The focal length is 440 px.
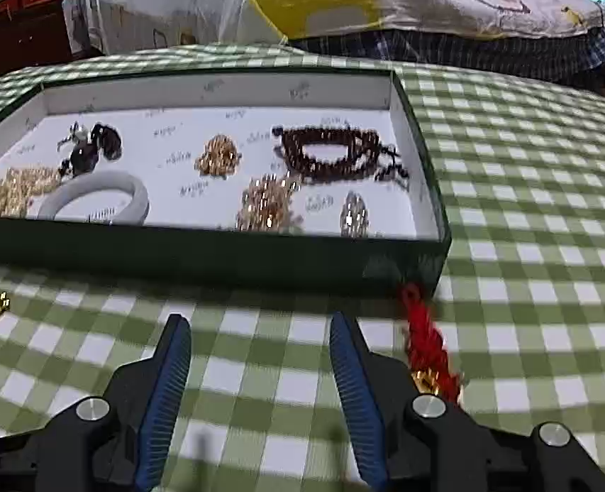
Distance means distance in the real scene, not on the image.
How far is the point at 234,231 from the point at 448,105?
0.277 m

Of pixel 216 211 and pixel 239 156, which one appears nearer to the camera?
pixel 216 211

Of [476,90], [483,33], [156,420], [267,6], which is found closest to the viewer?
[156,420]

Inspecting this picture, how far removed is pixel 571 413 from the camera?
142mm

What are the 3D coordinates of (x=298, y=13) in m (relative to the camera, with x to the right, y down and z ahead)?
(0.000, -0.328, 0.555)

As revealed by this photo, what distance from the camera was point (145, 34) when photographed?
0.923m

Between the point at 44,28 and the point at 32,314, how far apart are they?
2.159 m

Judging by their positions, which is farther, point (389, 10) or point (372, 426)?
point (389, 10)

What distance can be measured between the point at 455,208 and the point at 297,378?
14.3cm

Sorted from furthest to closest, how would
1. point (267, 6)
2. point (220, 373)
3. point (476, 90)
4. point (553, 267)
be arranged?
point (267, 6) → point (476, 90) → point (553, 267) → point (220, 373)

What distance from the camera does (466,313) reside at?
186 millimetres

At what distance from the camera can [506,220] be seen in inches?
9.29

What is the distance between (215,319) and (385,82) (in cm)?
24.2

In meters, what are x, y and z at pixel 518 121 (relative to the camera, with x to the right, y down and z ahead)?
(0.196, -0.107, 0.344)

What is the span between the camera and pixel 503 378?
0.522ft

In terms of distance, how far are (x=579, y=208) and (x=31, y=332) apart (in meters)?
0.325

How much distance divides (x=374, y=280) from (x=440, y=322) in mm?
36

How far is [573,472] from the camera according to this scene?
0.058 metres

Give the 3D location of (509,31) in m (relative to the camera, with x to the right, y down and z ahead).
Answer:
(0.472, -0.459, 0.798)

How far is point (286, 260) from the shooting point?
180mm

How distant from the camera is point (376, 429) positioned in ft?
0.248

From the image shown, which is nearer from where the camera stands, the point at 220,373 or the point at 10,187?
the point at 220,373

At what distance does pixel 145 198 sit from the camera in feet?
0.784
